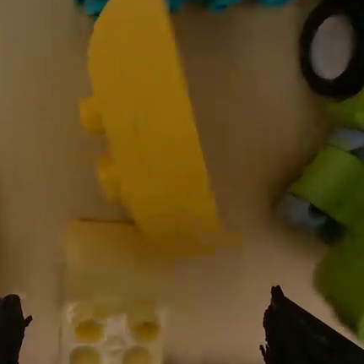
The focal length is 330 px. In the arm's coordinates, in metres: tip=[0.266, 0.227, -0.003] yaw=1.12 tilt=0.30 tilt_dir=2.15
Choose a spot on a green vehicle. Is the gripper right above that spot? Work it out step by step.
Green vehicle: at (362, 225)
Spot straight below the gripper: (133, 282)
Gap right in the picture ~ 0.065 m
Gap up in the picture ~ 0.024 m
Picture right, in the arm's axes = (cos(yaw), sin(yaw)) = (cos(1.12), sin(1.12)) = (0.436, 0.900)
Picture up, in the arm's axes = (-sin(yaw), cos(yaw)) = (-0.900, 0.436)
Move = gap right * picture right + gap up * picture up = 0.065 * (0.436, 0.900) + 0.024 * (-0.900, 0.436) = (0.007, 0.069) m
Target = tip + move = (0.266, 0.227) + (0.007, 0.069) = (0.273, 0.296) m
Distance to move = sqrt(0.007**2 + 0.069**2) = 0.069 m
Lined up (within 0.02 m)? 0.069 >= 0.02, so no
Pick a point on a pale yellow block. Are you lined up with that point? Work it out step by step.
Pale yellow block: at (111, 348)
Spot straight below the gripper: (133, 282)
Gap right in the picture ~ -0.009 m
Gap up in the picture ~ -0.019 m
Picture right, in the arm's axes = (cos(yaw), sin(yaw)) = (cos(1.12), sin(1.12)) = (0.436, 0.900)
Picture up, in the arm's axes = (-sin(yaw), cos(yaw)) = (-0.900, 0.436)
Move = gap right * picture right + gap up * picture up = -0.009 * (0.436, 0.900) + (-0.019) * (-0.900, 0.436) = (0.013, -0.016) m
Target = tip + move = (0.266, 0.227) + (0.013, -0.016) = (0.279, 0.211) m
Distance to move = sqrt(0.013**2 + (-0.016)**2) = 0.021 m
Lined up (within 0.02 m)? 0.021 >= 0.02, so no
